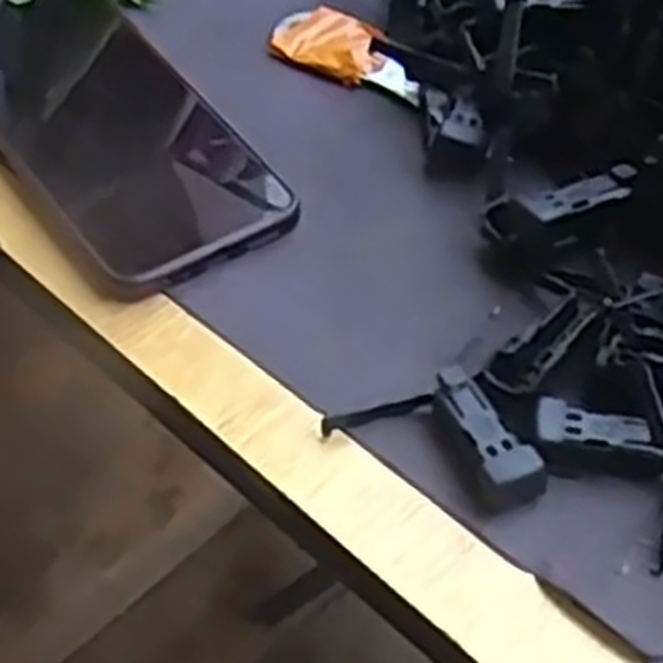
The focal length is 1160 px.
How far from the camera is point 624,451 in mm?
352

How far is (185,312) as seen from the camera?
402 mm

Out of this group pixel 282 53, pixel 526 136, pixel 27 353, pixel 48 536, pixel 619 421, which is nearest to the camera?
pixel 619 421

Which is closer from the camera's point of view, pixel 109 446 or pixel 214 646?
pixel 109 446

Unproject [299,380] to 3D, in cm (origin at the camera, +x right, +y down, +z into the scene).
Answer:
(-1.1, 1.7, 38.8)

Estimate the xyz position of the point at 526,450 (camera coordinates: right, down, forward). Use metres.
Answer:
(0.059, 0.036, 0.349)

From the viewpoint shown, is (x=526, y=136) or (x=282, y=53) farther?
(x=282, y=53)

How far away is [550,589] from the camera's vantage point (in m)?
0.33

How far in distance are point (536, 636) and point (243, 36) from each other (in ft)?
0.98

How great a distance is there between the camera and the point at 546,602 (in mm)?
333

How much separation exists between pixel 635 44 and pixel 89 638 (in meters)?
0.61

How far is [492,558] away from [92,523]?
48.0 centimetres

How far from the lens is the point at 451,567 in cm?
33.9

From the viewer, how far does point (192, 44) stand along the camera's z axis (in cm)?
49.7

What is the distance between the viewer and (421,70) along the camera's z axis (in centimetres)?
46.9

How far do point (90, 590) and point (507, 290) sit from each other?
509 mm

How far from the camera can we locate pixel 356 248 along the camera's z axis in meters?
0.42

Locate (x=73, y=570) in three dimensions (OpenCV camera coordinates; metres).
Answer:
(-0.175, 0.163, 0.785)

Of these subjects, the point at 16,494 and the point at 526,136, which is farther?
the point at 16,494

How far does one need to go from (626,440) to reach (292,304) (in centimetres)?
12.5

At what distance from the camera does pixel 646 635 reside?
0.32 meters

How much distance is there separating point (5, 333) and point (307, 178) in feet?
0.82

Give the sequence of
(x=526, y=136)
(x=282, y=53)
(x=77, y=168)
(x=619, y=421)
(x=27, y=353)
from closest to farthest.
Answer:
(x=619, y=421) < (x=526, y=136) < (x=282, y=53) < (x=27, y=353) < (x=77, y=168)
